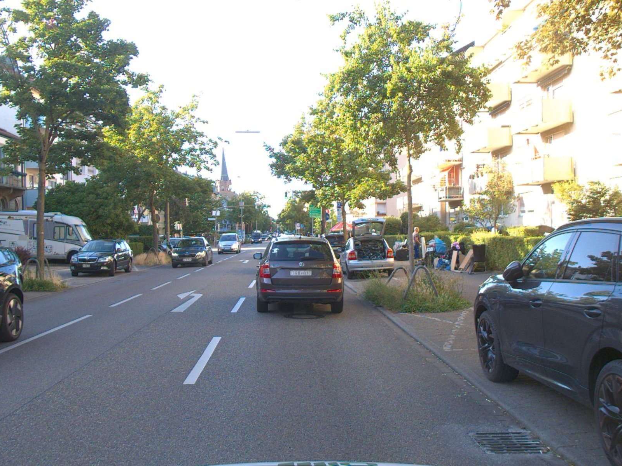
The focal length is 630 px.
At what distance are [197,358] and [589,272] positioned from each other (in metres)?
4.72

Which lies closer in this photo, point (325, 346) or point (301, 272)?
point (325, 346)

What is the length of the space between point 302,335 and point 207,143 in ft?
89.2

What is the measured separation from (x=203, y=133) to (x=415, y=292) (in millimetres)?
26014

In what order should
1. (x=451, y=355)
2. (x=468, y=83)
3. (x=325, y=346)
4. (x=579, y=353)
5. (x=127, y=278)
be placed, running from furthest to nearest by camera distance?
(x=127, y=278), (x=468, y=83), (x=325, y=346), (x=451, y=355), (x=579, y=353)

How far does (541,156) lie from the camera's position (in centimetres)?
3537

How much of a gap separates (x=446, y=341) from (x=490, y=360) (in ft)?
7.78

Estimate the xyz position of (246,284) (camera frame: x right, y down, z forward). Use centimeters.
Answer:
(-206, 155, 1993)

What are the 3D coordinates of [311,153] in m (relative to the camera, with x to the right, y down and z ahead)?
(0.00, -3.33, 27.75)

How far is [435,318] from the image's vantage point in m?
11.4

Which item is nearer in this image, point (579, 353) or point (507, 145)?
point (579, 353)

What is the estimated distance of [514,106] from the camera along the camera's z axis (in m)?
39.0

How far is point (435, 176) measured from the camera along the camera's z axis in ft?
180

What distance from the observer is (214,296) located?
15.9 m

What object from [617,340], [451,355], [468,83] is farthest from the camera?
[468,83]

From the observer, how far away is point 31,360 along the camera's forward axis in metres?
7.83

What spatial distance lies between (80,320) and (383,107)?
834 cm

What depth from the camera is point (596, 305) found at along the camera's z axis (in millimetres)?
4387

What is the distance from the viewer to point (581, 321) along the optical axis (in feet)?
15.0

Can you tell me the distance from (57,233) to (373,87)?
89.0 feet

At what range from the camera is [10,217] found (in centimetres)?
3514

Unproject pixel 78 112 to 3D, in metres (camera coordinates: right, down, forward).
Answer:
(-6.81, -3.36, 18.21)

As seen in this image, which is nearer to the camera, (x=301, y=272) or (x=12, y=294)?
(x=12, y=294)
